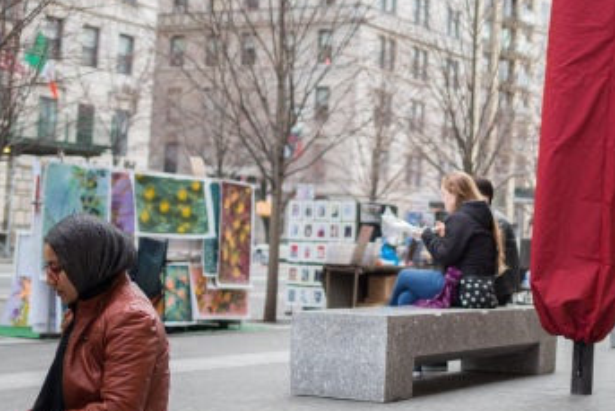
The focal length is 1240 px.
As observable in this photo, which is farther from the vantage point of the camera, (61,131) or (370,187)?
(370,187)

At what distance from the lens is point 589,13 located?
9.69 meters

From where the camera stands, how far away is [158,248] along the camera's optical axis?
15852 mm

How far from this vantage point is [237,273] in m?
17.5

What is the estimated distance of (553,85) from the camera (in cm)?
978

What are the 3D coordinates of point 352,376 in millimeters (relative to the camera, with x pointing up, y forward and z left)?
(-1273, 9313, -338)

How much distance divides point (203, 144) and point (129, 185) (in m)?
43.0

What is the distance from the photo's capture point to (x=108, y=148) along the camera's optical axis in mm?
42873

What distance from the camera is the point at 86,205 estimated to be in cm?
1530

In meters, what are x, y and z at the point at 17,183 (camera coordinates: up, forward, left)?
(0.80, 46.69, 10.59)

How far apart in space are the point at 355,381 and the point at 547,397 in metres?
1.57

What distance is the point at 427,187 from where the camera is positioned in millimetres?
67489

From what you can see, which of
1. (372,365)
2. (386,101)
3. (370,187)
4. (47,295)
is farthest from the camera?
(370,187)

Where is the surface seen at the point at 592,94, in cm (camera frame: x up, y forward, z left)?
(88, 966, -225)

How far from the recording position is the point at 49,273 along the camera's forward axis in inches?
199

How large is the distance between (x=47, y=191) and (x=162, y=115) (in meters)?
43.3

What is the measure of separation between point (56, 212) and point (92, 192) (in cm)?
51

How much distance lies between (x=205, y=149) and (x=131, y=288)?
54580 millimetres

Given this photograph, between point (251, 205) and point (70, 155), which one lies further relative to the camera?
point (70, 155)

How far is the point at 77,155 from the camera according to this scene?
147ft

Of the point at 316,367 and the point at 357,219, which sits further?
the point at 357,219

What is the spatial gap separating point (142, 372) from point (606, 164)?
5.73 m

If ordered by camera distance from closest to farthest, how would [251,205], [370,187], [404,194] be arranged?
[251,205] < [370,187] < [404,194]
